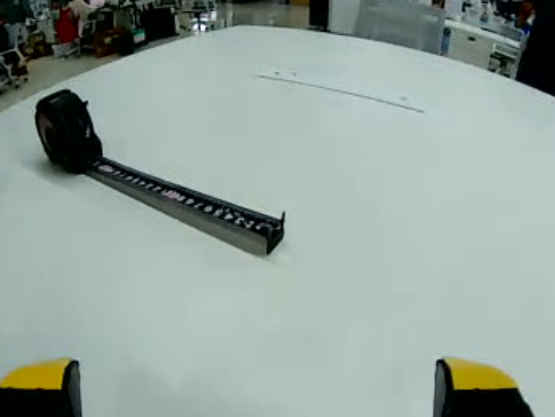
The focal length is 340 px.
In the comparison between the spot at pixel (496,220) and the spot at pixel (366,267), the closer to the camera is the spot at pixel (366,267).
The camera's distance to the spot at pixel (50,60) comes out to 3902 mm.
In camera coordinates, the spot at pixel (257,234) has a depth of 242 mm.
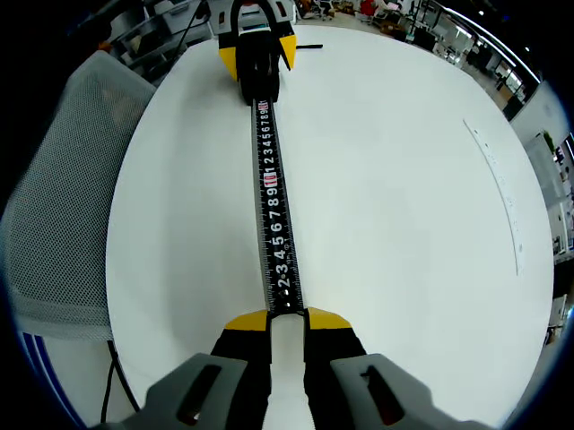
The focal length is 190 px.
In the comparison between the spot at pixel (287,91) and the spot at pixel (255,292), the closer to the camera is the spot at pixel (255,292).
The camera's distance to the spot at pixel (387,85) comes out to 213 mm.
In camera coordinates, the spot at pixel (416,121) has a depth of 189 mm.
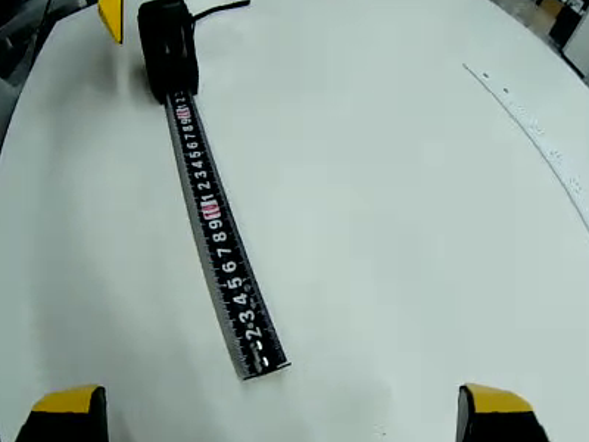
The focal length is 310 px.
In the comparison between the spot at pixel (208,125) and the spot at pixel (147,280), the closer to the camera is the spot at pixel (147,280).
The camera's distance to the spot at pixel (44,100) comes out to 256 mm.
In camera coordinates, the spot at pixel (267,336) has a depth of 151 mm.
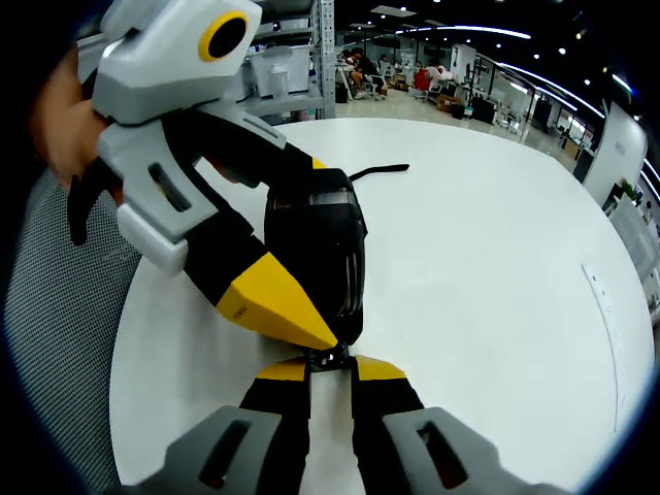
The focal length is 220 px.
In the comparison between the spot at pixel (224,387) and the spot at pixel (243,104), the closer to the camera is the spot at pixel (224,387).
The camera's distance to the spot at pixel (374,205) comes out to 211 mm.
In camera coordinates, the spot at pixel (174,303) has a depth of 147 mm.
